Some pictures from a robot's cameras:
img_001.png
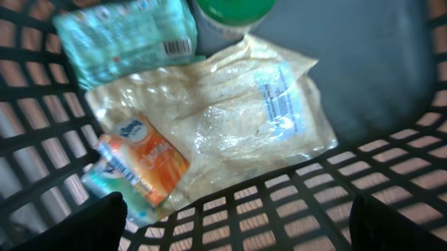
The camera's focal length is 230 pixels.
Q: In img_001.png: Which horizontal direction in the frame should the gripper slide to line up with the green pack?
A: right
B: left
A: B
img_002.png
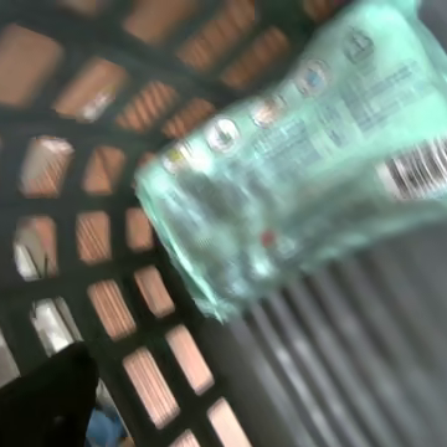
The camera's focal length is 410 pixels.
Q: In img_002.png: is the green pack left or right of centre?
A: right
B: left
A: A
